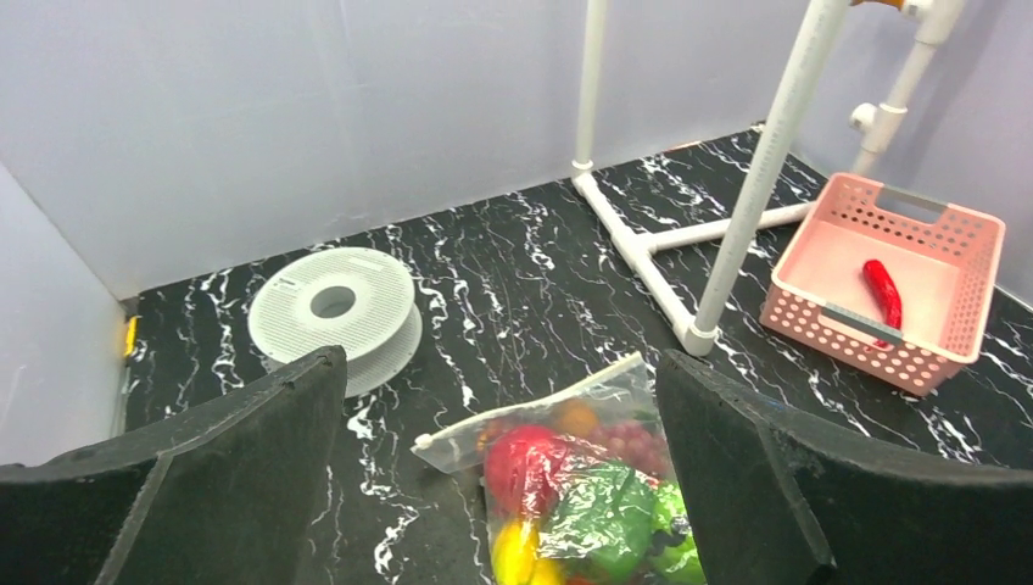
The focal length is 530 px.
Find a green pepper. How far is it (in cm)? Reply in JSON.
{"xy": [597, 533], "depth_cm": 40.3}
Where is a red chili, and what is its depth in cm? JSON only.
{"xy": [876, 277], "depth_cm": 69.3}
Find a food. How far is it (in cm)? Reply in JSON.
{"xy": [676, 557], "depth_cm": 40.5}
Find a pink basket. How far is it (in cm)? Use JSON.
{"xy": [941, 255], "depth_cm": 73.1}
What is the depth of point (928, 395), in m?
0.60
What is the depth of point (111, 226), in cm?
68.9
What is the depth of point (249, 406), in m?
0.10
